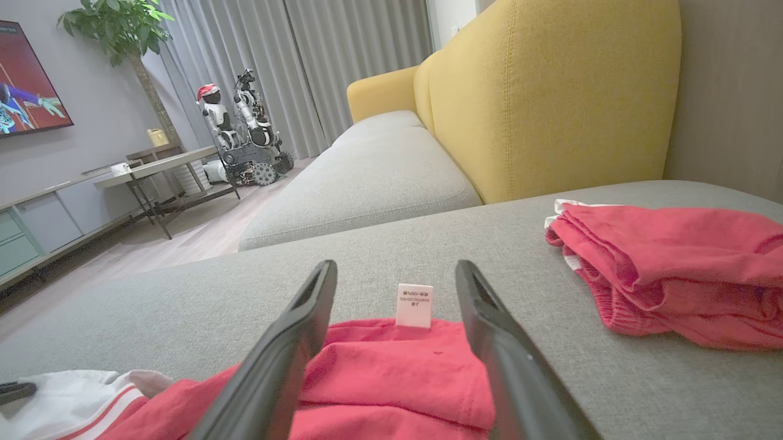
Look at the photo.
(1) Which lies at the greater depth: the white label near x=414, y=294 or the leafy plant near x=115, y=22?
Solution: The leafy plant is farther.
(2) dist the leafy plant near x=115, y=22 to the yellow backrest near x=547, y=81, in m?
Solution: Looks like 3.557 meters.
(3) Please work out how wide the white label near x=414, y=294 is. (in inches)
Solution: Roughly 1.0 inches.
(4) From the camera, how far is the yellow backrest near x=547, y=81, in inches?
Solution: Around 18.3 inches.
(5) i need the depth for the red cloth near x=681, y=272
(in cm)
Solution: Approximately 16.3 centimeters.
